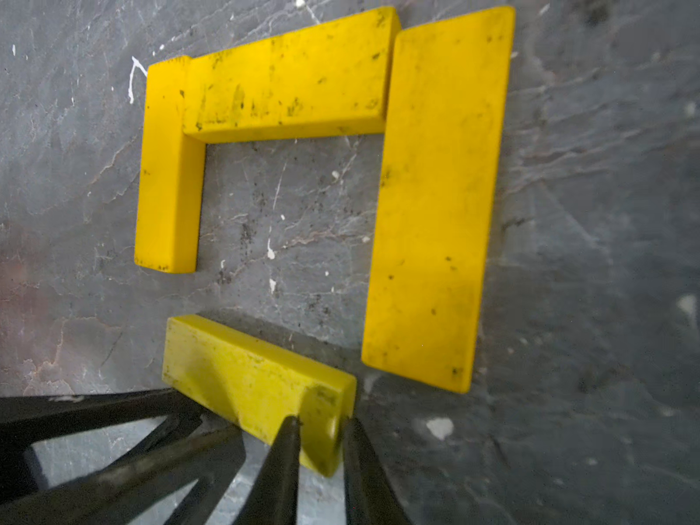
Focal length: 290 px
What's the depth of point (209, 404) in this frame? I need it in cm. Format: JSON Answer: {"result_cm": 11.2}
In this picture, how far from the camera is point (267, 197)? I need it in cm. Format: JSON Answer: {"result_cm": 11.9}
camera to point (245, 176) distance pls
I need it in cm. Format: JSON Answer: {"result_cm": 12.4}
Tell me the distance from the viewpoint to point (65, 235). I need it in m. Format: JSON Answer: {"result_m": 0.192}
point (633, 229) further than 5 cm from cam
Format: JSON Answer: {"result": true}
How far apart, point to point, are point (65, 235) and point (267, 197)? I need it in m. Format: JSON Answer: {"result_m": 0.184}
